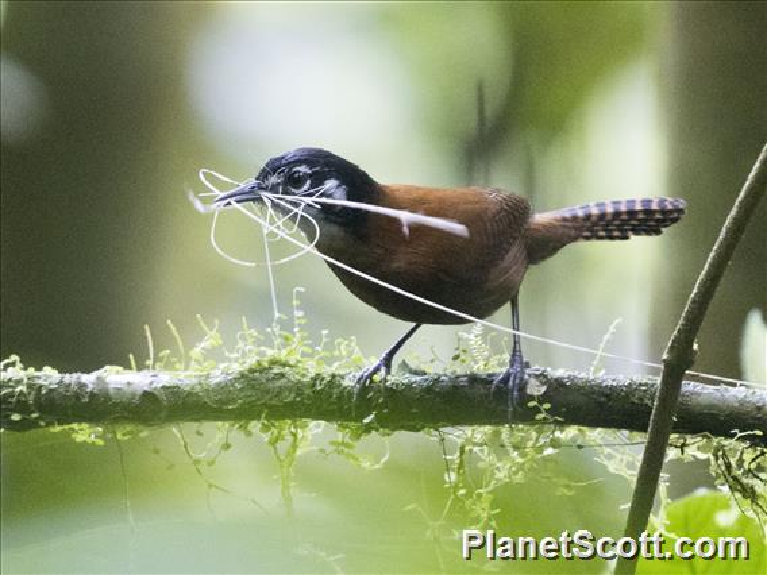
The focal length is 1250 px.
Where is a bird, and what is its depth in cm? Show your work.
Position in the image: (434, 249)
Edge pixels: (215, 204), (677, 220)
Apparent span = sqrt((677 - 215)^2 + (220 - 204)^2) = 462 px
True span ≈ 13.3 cm
Distance from the camera = focal length * true span / apparent span = 1250 * 13.3 / 462 = 36.0 cm
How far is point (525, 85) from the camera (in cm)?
43.3
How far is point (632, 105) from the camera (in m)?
0.422
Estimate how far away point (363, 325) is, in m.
0.404
